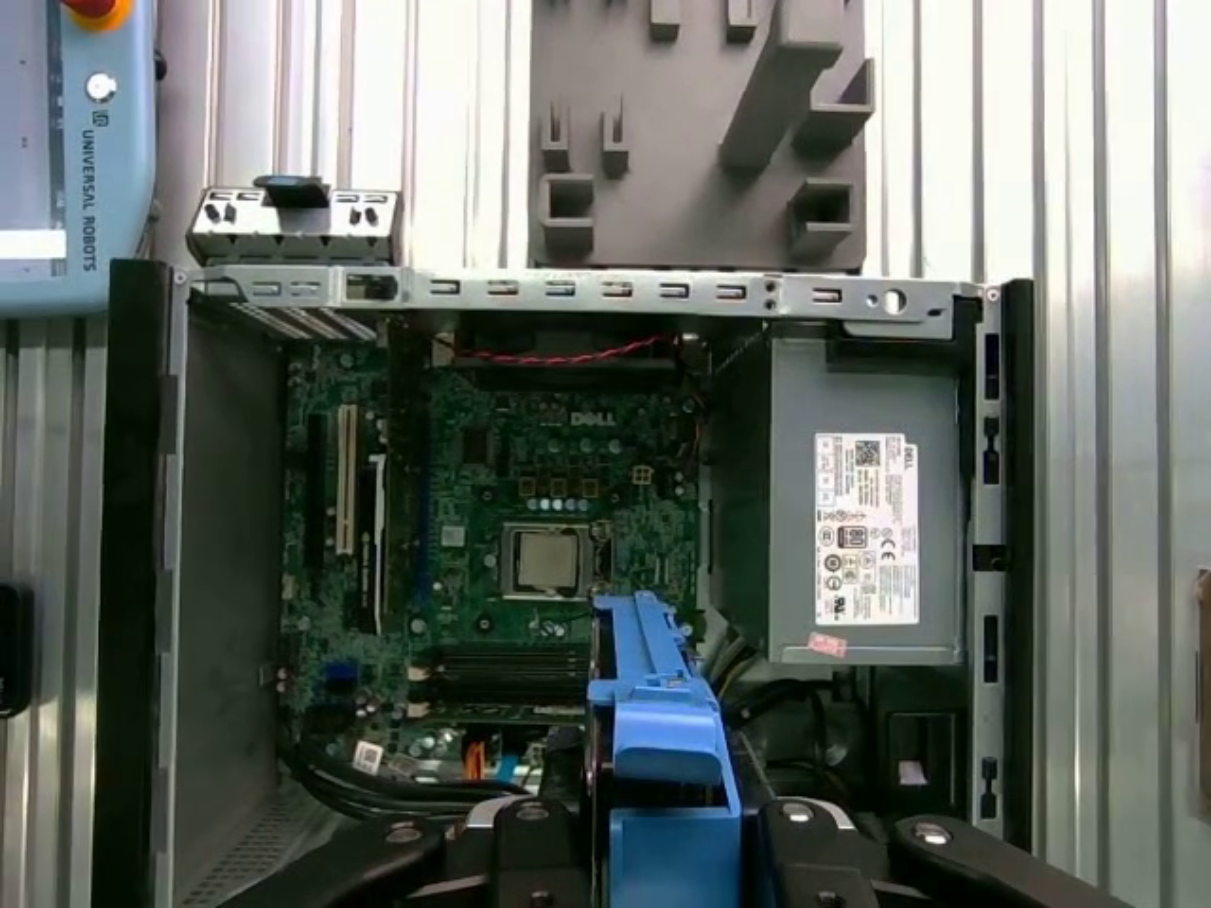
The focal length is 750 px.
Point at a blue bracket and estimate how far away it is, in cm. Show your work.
Pixel: (674, 855)
Endpoints: (614, 757), (725, 745)
Size in pixels = sqrt((725 - 614)^2 + (757 - 745)^2) = 112 px
True size ≈ 1.9 cm
Distance = focal length * true size / size in pixels = 750 * 1.9 / 112 = 12.7 cm
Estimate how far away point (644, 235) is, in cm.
45.6
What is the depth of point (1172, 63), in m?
0.477
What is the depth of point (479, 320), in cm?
29.5
